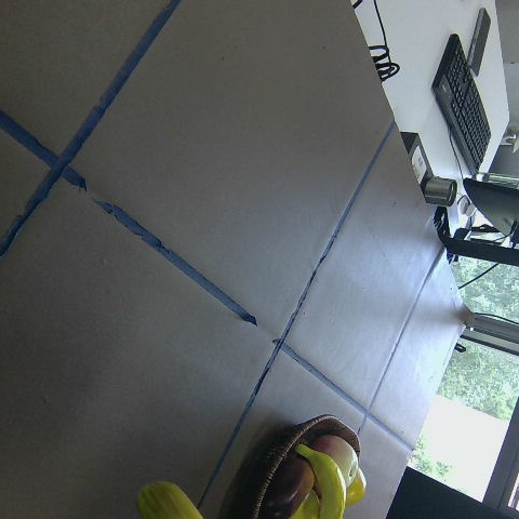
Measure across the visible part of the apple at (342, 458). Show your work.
Actual size ≈ 8.0 cm
Opposite edges: (320, 435), (356, 473)
Apparent size = √((356 − 320)² + (473 − 435)²) = 52 px
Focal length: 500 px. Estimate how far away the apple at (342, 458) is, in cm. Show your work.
Distance from the camera = focal length × actual size / apparent size = 500 × 8.0 / 52 = 76.9 cm
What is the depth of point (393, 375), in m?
1.054
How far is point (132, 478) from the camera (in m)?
0.520
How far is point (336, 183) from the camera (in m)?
0.702
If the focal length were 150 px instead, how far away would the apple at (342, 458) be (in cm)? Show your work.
Distance from the camera = focal length × actual size / apparent size = 150 × 8.0 / 52 = 23.1 cm
